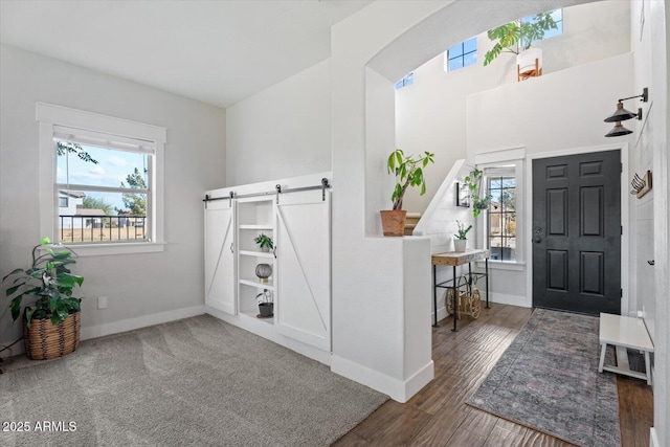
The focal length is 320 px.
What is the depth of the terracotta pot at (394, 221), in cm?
236.5
